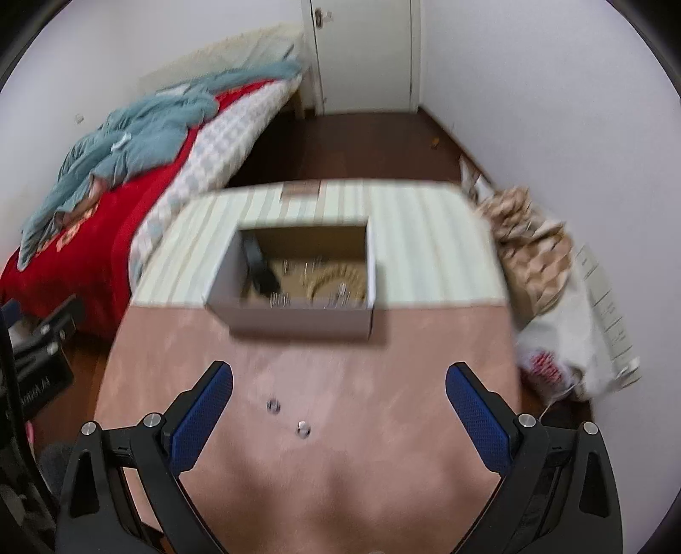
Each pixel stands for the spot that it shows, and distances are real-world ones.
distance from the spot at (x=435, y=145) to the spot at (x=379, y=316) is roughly 1.70 meters
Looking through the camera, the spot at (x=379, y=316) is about 0.32 meters away.
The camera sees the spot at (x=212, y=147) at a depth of 0.64 meters.
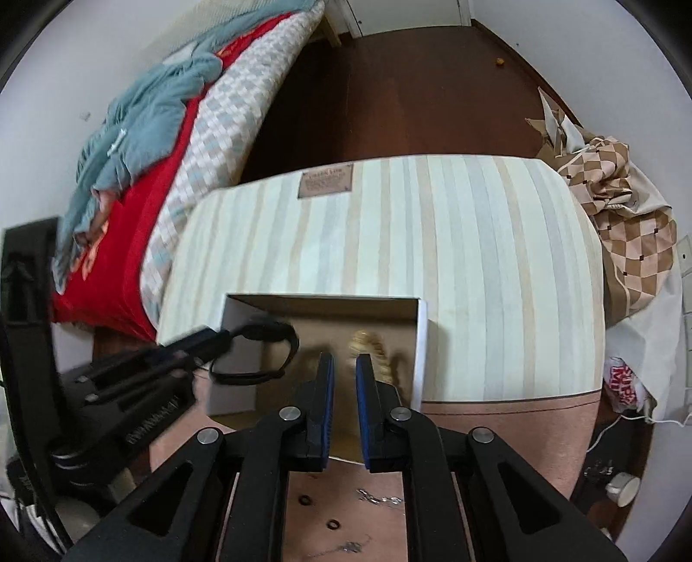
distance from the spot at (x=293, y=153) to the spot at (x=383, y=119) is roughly 0.42 meters
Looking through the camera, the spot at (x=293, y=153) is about 1.05 meters away.
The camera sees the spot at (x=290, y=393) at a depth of 0.26 meters.
